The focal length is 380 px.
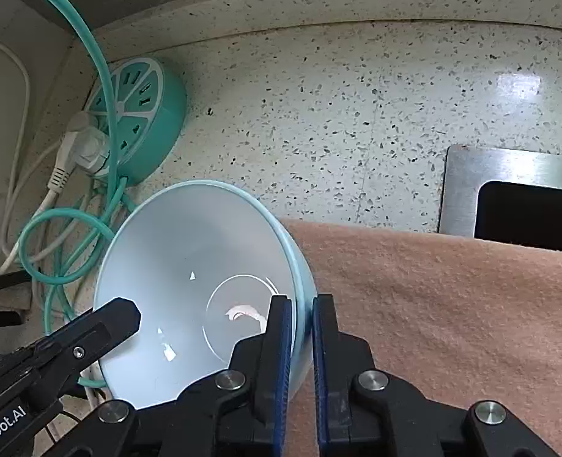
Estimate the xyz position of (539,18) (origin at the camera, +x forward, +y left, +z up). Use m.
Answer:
(0.172, -0.165, 0.133)

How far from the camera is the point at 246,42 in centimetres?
28.5

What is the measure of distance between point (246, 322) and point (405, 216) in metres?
0.103

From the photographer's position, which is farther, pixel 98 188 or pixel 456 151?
pixel 98 188

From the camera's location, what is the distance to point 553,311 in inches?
5.03

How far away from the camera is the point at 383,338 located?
0.159m

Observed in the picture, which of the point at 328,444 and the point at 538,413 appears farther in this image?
the point at 538,413

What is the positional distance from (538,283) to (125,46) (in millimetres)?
401

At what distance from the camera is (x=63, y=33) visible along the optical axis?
338 mm

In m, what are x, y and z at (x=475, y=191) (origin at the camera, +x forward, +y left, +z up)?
(0.184, -0.104, 0.019)

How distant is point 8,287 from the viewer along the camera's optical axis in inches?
12.07

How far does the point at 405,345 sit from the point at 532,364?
0.193ft

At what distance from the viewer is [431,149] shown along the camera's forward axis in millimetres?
202

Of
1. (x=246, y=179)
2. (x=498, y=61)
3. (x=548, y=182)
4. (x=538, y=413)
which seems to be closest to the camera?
(x=538, y=413)

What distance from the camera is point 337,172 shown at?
0.738 ft

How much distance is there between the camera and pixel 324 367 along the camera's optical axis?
0.287 ft

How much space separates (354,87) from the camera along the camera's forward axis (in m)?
0.232

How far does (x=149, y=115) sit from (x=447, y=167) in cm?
21.6

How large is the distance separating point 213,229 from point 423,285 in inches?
3.76

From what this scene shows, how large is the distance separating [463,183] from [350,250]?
0.076 metres

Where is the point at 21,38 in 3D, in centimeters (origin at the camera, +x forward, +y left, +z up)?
(29.4, 28.1, 19.5)

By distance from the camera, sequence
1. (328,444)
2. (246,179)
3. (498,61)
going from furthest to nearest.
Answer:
(246,179) → (498,61) → (328,444)
